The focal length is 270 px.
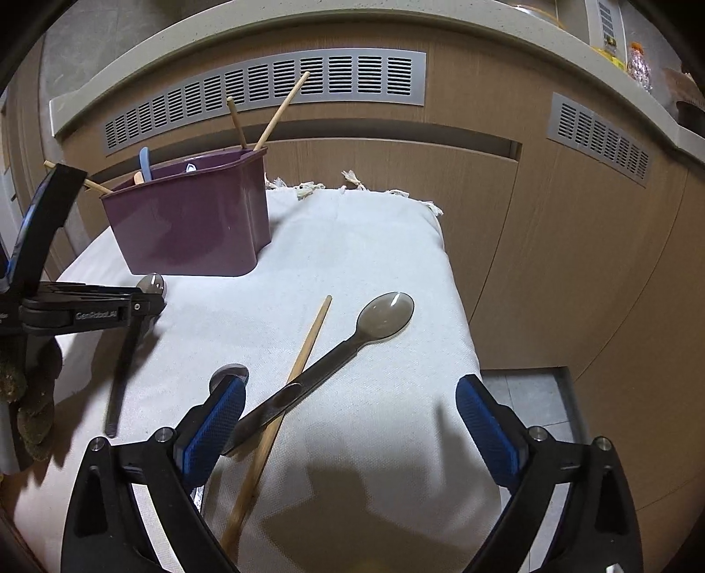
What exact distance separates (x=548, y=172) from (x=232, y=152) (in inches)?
16.99

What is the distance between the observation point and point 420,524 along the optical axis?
96 millimetres

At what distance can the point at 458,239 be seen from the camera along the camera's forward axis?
403 mm

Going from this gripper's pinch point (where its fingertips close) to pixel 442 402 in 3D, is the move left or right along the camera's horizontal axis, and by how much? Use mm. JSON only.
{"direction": "right", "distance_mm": 54}

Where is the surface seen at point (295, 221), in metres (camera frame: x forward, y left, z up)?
(0.316, 0.067, 0.096)

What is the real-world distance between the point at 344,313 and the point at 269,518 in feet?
0.49

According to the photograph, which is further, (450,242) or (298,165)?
(450,242)

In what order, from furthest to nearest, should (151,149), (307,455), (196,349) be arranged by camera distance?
(151,149), (196,349), (307,455)

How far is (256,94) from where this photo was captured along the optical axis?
0.28 metres

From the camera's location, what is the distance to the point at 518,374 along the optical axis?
0.70 m

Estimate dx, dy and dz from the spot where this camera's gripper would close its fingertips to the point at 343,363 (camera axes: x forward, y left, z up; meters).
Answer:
(0.042, 0.006, -0.005)

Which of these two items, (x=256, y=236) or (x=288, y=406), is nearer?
(x=288, y=406)

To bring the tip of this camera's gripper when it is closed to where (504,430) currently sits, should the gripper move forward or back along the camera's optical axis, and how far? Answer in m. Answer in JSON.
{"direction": "back", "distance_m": 0.060}

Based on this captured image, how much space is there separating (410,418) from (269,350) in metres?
0.10

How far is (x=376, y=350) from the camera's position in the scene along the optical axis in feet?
0.59

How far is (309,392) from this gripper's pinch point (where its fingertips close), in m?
0.04

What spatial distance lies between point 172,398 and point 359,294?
16.4 centimetres

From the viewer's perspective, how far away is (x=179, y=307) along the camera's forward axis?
20.8 centimetres

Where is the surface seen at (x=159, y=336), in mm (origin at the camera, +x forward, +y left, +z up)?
(183, 158, -30)

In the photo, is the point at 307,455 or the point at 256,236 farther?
the point at 256,236

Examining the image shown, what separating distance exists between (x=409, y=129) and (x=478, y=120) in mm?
98

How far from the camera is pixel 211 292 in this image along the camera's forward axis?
0.734ft

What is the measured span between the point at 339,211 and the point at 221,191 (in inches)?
6.79

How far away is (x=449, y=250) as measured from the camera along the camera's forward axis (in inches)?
16.48

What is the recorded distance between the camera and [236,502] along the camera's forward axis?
10.1cm

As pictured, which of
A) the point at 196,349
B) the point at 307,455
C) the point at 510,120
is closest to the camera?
the point at 307,455

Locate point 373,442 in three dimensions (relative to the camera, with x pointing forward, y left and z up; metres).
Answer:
(0.133, -0.012, -0.078)
